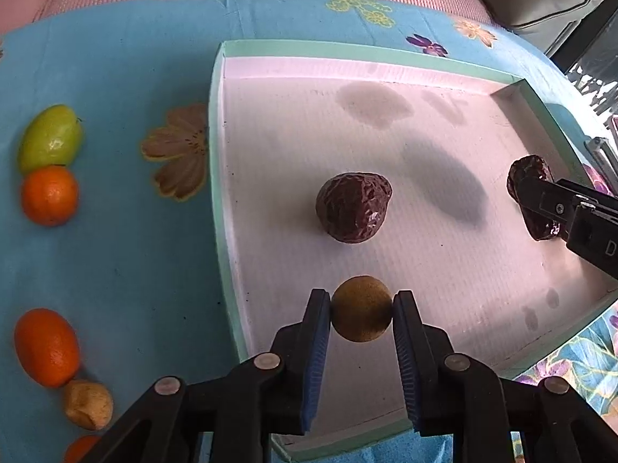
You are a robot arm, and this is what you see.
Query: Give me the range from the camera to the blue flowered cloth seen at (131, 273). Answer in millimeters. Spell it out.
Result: one hundred thirty millimetres
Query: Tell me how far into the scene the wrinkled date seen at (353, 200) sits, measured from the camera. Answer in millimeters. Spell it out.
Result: one hundred fifty-two millimetres
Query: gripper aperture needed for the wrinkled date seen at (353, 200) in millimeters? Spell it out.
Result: thirty-three millimetres
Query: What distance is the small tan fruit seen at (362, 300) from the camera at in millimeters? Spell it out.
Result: one hundred seventeen millimetres
